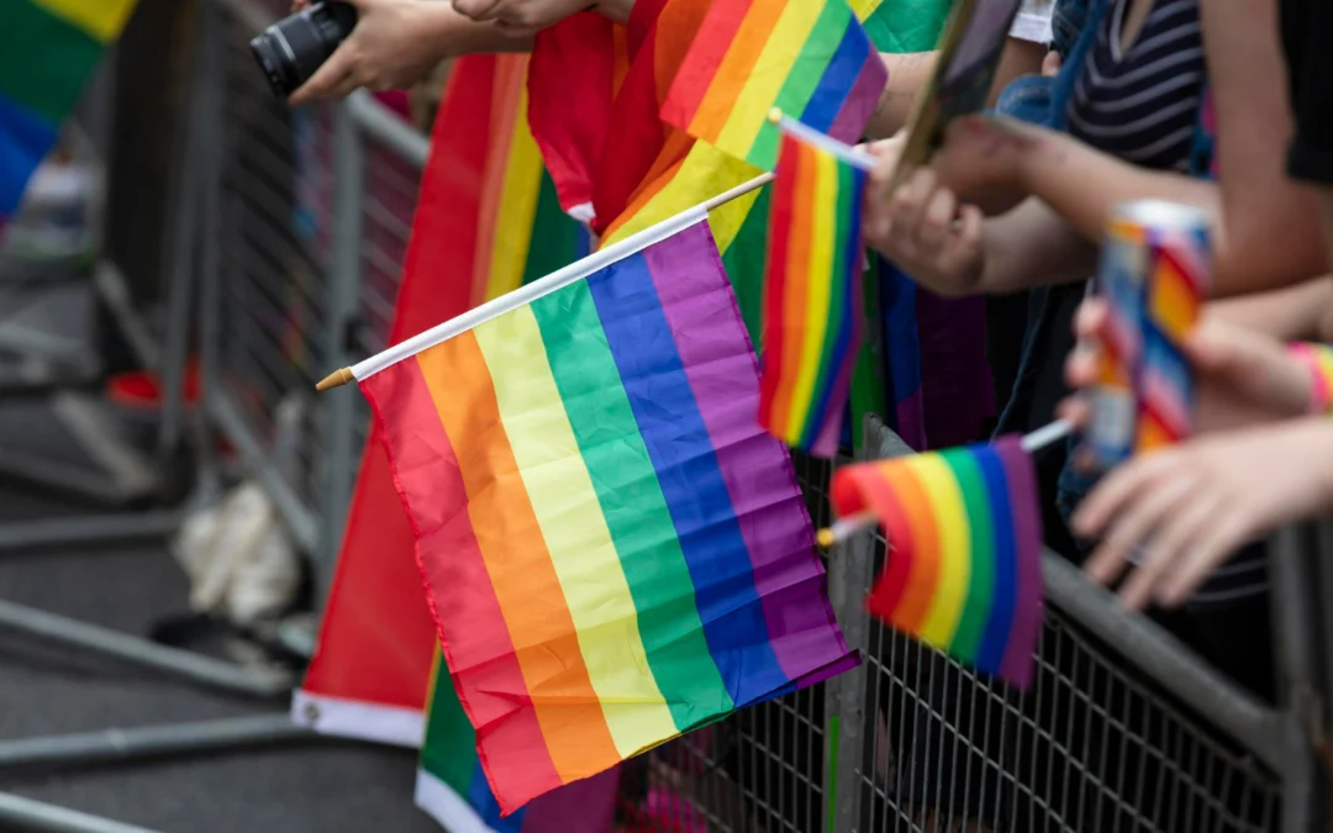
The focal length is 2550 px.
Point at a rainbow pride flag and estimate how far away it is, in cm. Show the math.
Location: (604, 516)
Opposite edges: (578, 265), (636, 750)
Size in the image = √((636 - 578)² + (750 - 265)²) = 488 px
Actual size ≈ 38.2 cm
Distance from the camera = focal length · actual size / size in the image = 2550 · 38.2 / 488 = 199.6 cm
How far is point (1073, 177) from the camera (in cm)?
168.6
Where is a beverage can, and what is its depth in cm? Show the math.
Location: (1147, 330)
Opposite edges: (1128, 457), (1165, 204)
Size in the image = √((1165 - 1128)² + (457 - 204)²) = 256 px
Actual size ≈ 14.9 cm
Distance from the camera = focal length · actual size / size in the image = 2550 · 14.9 / 256 = 148.4 cm
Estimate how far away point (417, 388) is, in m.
1.974
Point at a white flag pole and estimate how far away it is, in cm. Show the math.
Location: (539, 285)
Opposite edges: (320, 389), (772, 178)
Size in the image = √((772 - 320)² + (389 - 178)²) = 499 px
Actual size ≈ 39.2 cm
Distance from the camera = focal length · actual size / size in the image = 2550 · 39.2 / 499 = 200.3 cm
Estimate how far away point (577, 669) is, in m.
1.983
